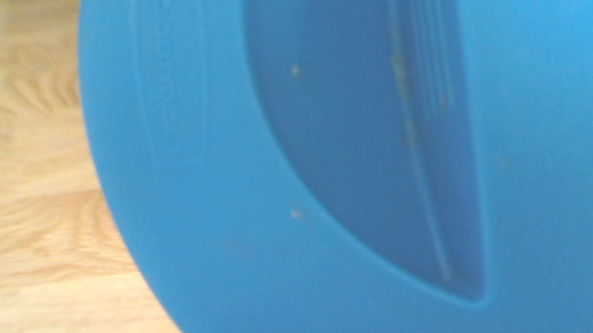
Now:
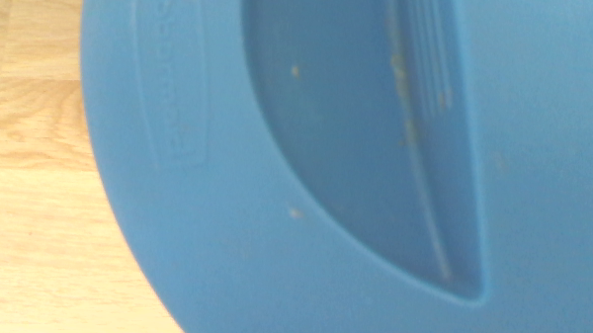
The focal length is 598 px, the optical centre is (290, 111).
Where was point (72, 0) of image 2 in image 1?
[72, 113]
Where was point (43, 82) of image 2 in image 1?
[58, 196]
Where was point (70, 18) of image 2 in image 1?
[72, 130]
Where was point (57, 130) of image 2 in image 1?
[79, 240]
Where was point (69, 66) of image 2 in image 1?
[80, 177]
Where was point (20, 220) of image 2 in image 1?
[59, 331]
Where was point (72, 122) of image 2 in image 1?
[92, 229]
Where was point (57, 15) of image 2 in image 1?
[60, 129]
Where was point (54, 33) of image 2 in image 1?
[60, 147]
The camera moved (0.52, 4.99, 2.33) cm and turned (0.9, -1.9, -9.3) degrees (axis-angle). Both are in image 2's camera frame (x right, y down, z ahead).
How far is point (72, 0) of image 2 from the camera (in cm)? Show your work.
Match in image 1: (72, 113)
Lens distortion: small
With the camera's turn undone = (72, 113) rotated by (-0.9, 1.9, 9.3) degrees = (96, 89)
Parallax in y = 89 - 0 = 89 px
Pixels from centre = 89 - 111 = -22 px
Depth = (focal length · move down - pixels from centre · move ahead) / parallax = (598 · 4.99 - (-22) · 2.33) / 89 = (2984.02 - (-51.26)) / 89 = 3035.28 / 89 = 34.1 cm
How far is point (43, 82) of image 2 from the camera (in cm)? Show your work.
Match in image 1: (58, 196)
Lens distortion: small
With the camera's turn undone = (58, 196) rotated by (-0.9, 1.9, 9.3) degrees = (69, 168)
Parallax in y = 168 - 82 = 86 px
Pixels from centre = 168 - 111 = 57 px
Depth = (focal length · move down - pixels from centre · move ahead) / parallax = (598 · 4.99 - 57 · 2.33) / 86 = (2984.02 - 132.81) / 86 = 2851.21 / 86 = 33.2 cm
